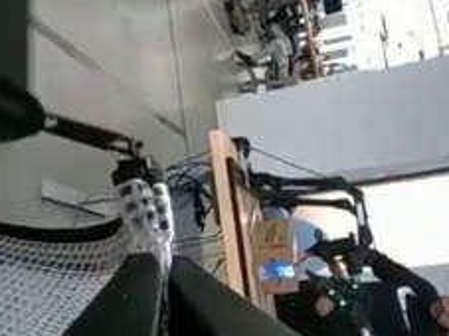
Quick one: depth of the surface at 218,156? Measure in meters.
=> 2.422 meters from the camera.
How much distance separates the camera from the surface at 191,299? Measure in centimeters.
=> About 8.6 centimeters from the camera.
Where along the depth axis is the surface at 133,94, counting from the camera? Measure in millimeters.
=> I'd say 3871 millimeters.
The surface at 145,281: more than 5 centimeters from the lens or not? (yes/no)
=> Yes
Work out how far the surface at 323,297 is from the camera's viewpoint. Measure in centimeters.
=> Depth: 290.0 centimeters.
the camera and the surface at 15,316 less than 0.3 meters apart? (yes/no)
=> Yes
